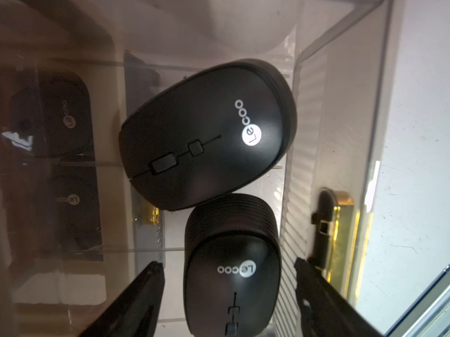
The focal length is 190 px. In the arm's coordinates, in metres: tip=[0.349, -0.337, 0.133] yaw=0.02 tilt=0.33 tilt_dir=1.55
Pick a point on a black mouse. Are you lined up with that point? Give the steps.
Black mouse: pixel (233, 279)
Where the gripper would land: (227, 264)
Gap right in the picture ≈ 0.003 m
Gap up in the picture ≈ -0.009 m
Picture right, in the arm's axes = (cos(yaw), sin(yaw)) = (cos(0.02), sin(0.02)) = (1.000, 0.020)
Picture up, in the arm's axes = (-sin(yaw), cos(yaw)) = (-0.020, 1.000)
Move = gap right * picture right + gap up * picture up = 0.003 * (1.000, 0.020) + (-0.009) * (-0.020, 1.000) = (0.003, -0.009) m
Target = tip + move = (0.349, -0.337) + (0.003, -0.009) = (0.352, -0.346) m
Distance to move = sqrt(0.003^2 + (-0.009)^2) = 0.009 m
Lined up (within 0.02 m)? 0.009 < 0.02, so yes
